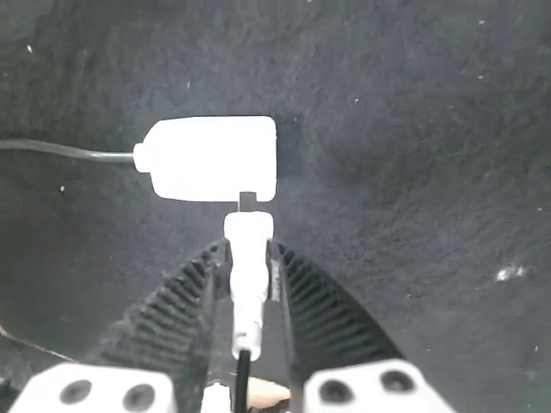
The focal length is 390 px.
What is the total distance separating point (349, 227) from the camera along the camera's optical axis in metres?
0.181

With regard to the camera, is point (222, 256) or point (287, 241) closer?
point (222, 256)

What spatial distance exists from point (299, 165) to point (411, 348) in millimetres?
130

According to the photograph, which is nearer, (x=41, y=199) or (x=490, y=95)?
(x=490, y=95)

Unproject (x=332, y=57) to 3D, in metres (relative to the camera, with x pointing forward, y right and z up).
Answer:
(0.142, 0.023, 0.052)

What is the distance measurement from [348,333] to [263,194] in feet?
0.231

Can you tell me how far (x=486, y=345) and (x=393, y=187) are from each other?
0.384 ft

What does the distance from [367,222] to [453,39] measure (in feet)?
0.265

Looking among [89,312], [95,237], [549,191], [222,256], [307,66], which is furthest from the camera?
[89,312]

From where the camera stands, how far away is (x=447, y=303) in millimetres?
201

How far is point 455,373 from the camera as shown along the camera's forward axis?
9.02 inches

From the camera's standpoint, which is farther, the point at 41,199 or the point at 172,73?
the point at 41,199

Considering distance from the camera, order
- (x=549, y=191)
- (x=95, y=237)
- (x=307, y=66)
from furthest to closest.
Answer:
(x=95, y=237) → (x=549, y=191) → (x=307, y=66)

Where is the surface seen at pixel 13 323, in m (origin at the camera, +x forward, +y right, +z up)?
(0.232, -0.153, -0.073)

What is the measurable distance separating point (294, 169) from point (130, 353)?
10.4cm

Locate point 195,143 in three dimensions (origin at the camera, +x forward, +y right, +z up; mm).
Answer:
(146, -28, 21)

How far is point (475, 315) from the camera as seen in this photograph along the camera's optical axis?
0.204 m

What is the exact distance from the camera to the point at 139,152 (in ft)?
0.501

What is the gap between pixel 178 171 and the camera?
5.88 inches

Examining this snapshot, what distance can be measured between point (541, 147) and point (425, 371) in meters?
0.143

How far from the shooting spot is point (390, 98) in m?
0.149

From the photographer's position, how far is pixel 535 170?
16.1 centimetres

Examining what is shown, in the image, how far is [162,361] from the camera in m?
0.082
